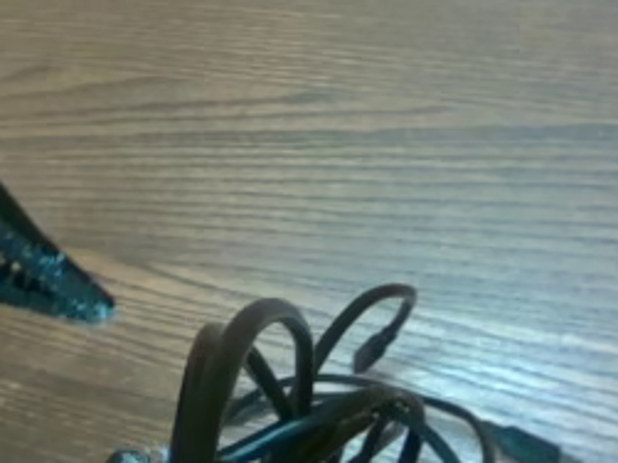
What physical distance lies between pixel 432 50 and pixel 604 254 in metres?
0.151

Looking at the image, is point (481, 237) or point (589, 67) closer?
point (481, 237)

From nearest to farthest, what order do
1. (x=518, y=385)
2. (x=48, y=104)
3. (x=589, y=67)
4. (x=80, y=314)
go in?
(x=80, y=314), (x=518, y=385), (x=589, y=67), (x=48, y=104)

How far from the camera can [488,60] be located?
1.558ft

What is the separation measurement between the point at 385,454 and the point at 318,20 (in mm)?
259

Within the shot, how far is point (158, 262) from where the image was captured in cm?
45.1

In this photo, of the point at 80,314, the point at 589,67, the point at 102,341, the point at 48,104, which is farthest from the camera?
the point at 48,104

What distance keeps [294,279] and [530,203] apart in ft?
0.430

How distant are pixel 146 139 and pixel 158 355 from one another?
13.5 cm

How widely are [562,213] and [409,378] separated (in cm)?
11.9

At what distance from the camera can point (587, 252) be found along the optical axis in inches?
16.92

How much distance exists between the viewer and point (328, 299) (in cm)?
43.4

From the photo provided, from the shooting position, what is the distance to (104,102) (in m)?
0.493

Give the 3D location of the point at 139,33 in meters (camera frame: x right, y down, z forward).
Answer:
(-0.112, -0.130, 0.509)

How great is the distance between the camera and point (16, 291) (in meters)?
0.234

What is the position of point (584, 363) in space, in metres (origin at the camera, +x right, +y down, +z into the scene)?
(0.131, 0.063, 0.410)

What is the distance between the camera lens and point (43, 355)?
43.7 cm

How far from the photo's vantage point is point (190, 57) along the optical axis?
49.8 cm

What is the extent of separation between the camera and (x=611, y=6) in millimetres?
480

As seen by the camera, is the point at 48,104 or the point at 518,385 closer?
the point at 518,385

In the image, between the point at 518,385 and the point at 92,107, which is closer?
the point at 518,385

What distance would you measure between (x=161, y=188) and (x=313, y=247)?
0.098 metres

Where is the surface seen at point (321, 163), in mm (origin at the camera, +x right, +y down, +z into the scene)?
(5, -39, 462)
